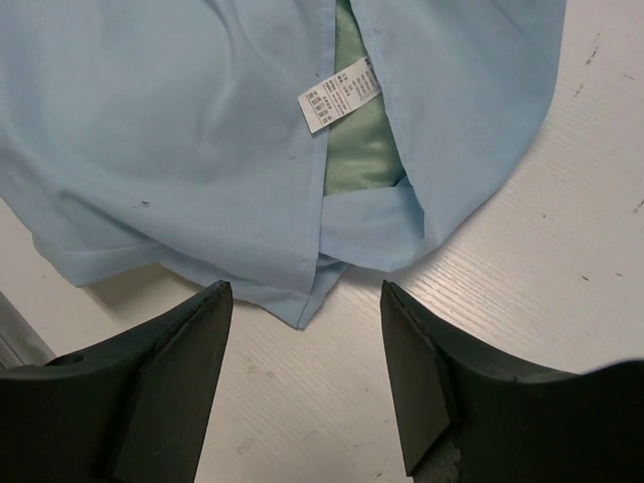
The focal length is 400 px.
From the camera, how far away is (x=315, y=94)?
275mm

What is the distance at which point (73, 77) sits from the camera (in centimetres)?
26.3

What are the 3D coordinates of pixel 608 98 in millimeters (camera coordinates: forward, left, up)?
(305, -224, 117)

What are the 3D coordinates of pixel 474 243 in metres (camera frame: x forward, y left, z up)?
(0.289, -0.112, 0.003)

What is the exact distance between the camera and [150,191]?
25.3cm

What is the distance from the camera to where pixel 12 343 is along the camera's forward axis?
1.097 ft

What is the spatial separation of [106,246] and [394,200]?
0.637 ft

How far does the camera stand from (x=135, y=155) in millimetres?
254

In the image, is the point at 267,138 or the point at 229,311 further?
the point at 267,138

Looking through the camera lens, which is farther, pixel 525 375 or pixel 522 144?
pixel 522 144

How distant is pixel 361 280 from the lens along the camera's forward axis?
29.6cm

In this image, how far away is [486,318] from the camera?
0.273 m

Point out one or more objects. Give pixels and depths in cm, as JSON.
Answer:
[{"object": "white label", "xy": [339, 93], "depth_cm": 27.5}, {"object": "pillowcase hem", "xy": [201, 151], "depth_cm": 26.2}]

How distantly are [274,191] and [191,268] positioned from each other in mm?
81

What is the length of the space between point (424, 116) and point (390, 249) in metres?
0.097

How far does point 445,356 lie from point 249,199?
0.214 meters

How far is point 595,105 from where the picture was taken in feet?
1.000

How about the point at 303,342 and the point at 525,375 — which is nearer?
the point at 525,375
